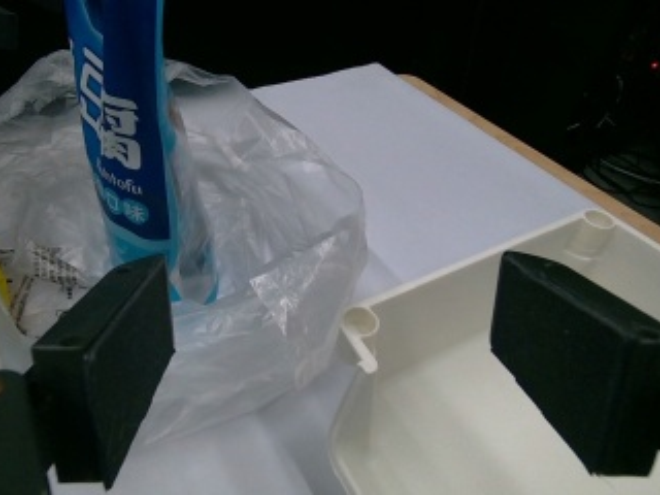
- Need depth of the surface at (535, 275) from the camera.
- 87 millimetres
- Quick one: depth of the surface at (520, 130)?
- 1660 millimetres
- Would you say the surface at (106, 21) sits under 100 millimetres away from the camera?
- Nope
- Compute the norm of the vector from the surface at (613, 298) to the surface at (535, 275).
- 13 millimetres
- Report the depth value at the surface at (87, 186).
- 364 millimetres
